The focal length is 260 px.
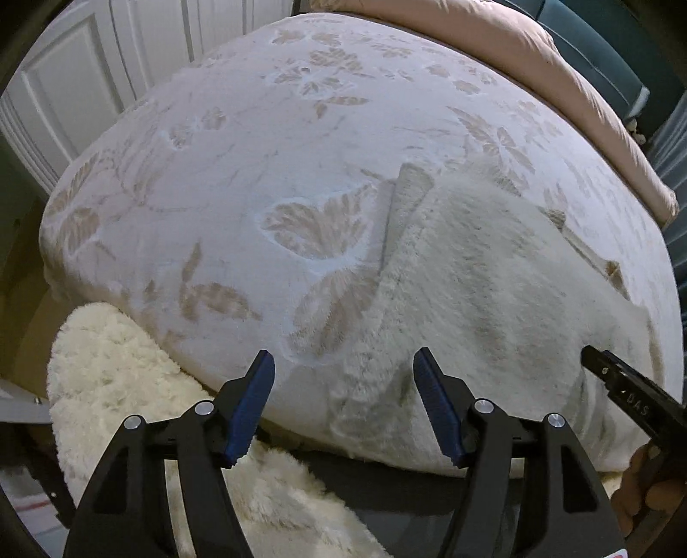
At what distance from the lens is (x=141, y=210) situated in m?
0.171

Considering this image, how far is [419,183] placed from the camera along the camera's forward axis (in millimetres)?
195

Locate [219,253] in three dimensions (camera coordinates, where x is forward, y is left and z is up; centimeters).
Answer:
(17.1, 8.8, 2.3)

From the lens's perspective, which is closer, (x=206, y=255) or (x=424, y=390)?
(x=424, y=390)

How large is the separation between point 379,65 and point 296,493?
0.540 meters

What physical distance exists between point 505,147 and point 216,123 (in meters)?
0.378

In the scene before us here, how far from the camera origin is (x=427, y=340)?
14.4cm

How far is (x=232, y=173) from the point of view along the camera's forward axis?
195 mm

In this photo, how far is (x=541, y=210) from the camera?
232 millimetres

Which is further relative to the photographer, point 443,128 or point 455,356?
point 443,128

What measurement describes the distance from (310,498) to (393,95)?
1.440 ft

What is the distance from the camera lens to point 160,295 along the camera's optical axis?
0.157m

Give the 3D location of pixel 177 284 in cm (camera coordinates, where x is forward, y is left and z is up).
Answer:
(16.1, 11.7, 0.2)

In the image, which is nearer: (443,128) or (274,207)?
(274,207)

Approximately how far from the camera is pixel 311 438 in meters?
0.158

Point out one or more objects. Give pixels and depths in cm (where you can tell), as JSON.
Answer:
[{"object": "pink duvet", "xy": [536, 56]}, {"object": "cream shaggy rug", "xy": [120, 368]}, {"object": "pale floral blanket", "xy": [257, 171], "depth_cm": 19.9}]

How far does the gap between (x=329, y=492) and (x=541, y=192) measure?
41.8 cm

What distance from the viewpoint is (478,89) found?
0.365 m
